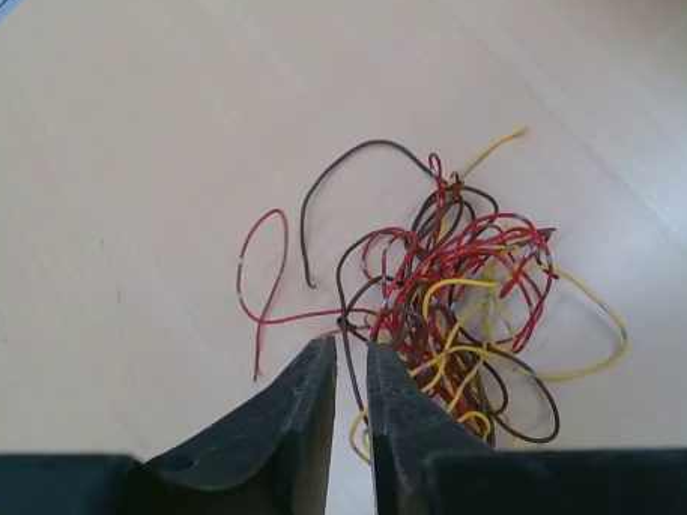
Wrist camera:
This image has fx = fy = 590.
(1) How far does the camera sit from the spot at pixel <130, 272>? In centimetres, please. Format: JSON
Solution: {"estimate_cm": 30.6}
(2) Tell me how far it is between the spot at pixel <423, 119> and the spot at pixel <310, 246>. In centimetres, please. Format: JSON
Solution: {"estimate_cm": 7.9}
(3) If I drew a straight line from the spot at pixel <173, 0> to the spot at pixel <526, 45>, how long would it be? In centimetres, please. Format: JSON
Solution: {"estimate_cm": 19.4}
(4) The spot at pixel <310, 246> — depth? In centimetres, please. Format: JSON
Solution: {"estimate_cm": 27.8}
